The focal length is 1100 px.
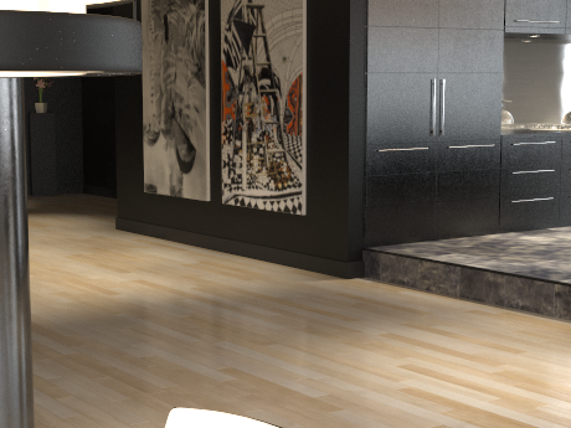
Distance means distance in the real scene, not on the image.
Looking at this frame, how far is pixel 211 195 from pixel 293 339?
3.69 meters

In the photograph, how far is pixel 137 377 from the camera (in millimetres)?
5359

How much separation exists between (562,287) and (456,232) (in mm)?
2099

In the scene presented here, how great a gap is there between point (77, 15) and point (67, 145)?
564 inches

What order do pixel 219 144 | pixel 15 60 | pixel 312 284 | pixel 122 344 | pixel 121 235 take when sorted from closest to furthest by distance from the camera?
pixel 15 60 → pixel 122 344 → pixel 312 284 → pixel 219 144 → pixel 121 235

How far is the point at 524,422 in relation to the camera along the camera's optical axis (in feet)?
15.4

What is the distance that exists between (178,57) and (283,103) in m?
1.68

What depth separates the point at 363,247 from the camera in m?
8.33

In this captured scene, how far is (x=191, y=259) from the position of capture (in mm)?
9192

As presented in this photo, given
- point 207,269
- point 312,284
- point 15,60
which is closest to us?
point 15,60

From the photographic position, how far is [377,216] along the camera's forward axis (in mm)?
8362

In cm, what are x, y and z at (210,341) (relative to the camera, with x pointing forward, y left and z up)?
(615, 42, -72)

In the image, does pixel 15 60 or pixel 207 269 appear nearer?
pixel 15 60

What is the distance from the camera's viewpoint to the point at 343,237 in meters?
8.28

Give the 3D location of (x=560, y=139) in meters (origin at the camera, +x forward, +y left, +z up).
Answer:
(9.48, -2.30, 0.62)

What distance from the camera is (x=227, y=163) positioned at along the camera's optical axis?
943 centimetres

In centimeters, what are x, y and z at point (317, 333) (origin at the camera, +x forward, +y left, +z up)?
(640, -18, -69)

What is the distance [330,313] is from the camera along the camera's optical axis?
698 centimetres

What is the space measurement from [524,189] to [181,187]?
304 centimetres

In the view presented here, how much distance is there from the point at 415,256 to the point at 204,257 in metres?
2.15

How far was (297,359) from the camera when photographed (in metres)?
5.77

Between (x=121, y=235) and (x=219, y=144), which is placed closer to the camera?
(x=219, y=144)

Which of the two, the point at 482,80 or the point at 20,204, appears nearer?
the point at 20,204
